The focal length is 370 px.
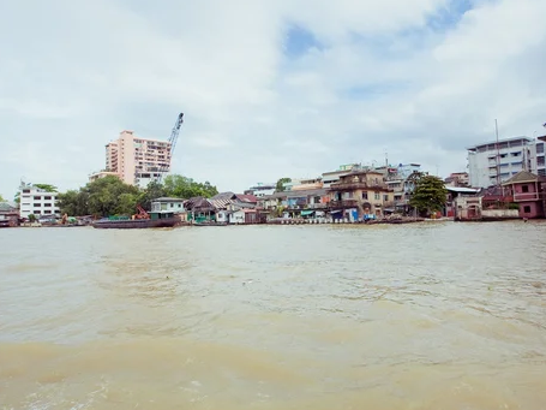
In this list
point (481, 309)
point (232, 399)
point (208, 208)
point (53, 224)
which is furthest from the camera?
point (53, 224)

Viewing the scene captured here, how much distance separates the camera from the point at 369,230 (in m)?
32.4

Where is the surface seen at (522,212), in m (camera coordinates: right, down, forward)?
(27.48, 0.80, 38.63)

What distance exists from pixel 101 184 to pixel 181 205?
23.7m

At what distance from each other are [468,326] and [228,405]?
3.23 meters

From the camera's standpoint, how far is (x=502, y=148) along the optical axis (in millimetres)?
56761

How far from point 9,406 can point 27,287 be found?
648 cm

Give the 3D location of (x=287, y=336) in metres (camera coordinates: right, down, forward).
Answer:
(0.18, 1.57, 4.44)

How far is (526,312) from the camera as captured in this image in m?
4.95

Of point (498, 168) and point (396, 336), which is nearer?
point (396, 336)

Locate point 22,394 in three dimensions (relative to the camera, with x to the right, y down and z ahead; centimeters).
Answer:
(-202, 154, 316)

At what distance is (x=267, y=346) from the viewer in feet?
13.4

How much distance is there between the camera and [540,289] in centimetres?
633

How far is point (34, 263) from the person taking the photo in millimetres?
13294

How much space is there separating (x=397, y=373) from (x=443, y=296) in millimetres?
3378

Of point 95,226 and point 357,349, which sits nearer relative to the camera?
point 357,349

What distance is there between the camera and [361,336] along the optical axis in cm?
432

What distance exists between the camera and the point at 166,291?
24.7 feet

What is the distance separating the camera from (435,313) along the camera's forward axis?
5108 millimetres

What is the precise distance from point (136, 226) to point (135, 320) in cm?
5094

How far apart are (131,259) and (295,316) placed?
34.8 ft

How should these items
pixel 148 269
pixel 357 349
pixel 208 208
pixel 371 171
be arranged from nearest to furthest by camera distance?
pixel 357 349 < pixel 148 269 < pixel 371 171 < pixel 208 208
